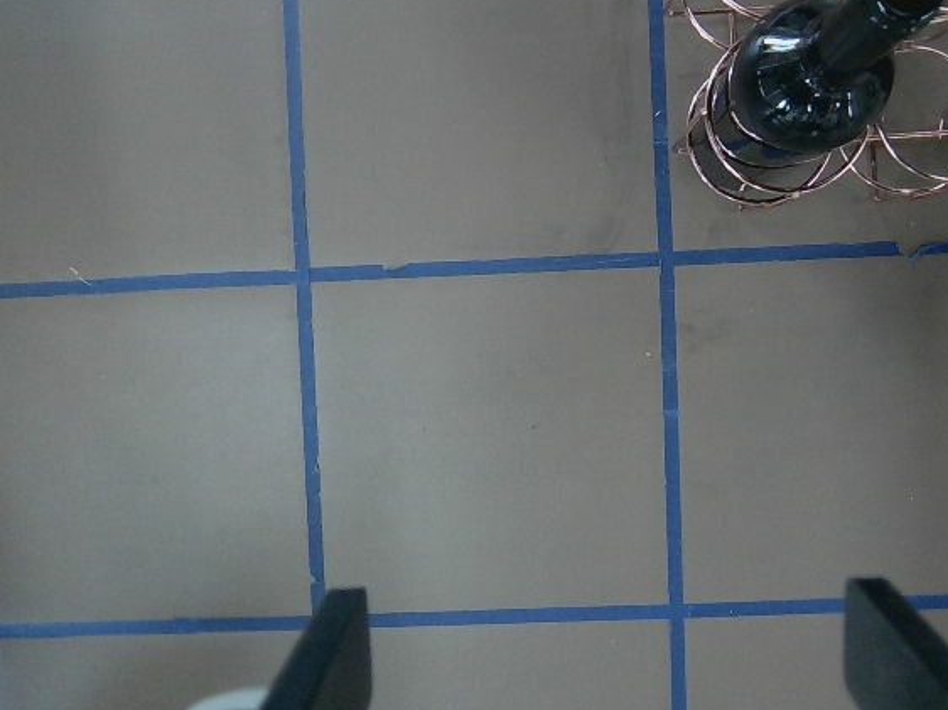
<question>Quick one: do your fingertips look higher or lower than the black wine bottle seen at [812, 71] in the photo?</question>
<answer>The fingertips are lower in the photo.</answer>
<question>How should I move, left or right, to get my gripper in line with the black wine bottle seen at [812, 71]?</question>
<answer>Right, judging by the image.</answer>
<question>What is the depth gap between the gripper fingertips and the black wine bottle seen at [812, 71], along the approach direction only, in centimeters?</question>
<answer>Roughly 18.7 cm.</answer>
